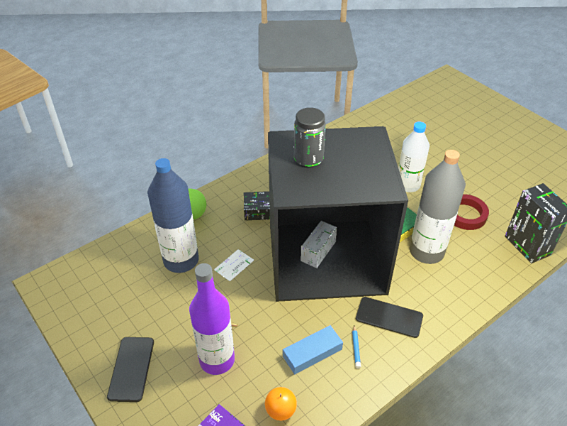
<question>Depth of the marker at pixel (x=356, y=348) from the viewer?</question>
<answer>It's roughly 1.27 m from the lens.</answer>
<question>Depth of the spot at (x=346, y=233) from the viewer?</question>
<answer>It's roughly 1.51 m from the lens.</answer>
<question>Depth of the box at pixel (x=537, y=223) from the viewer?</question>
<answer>It's roughly 1.38 m from the lens.</answer>
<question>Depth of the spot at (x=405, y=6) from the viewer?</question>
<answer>It's roughly 3.91 m from the lens.</answer>
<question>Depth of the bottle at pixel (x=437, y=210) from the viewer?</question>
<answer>It's roughly 1.32 m from the lens.</answer>
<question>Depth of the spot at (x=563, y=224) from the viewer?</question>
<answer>It's roughly 1.38 m from the lens.</answer>
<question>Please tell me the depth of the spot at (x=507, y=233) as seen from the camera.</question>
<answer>About 1.50 m.</answer>
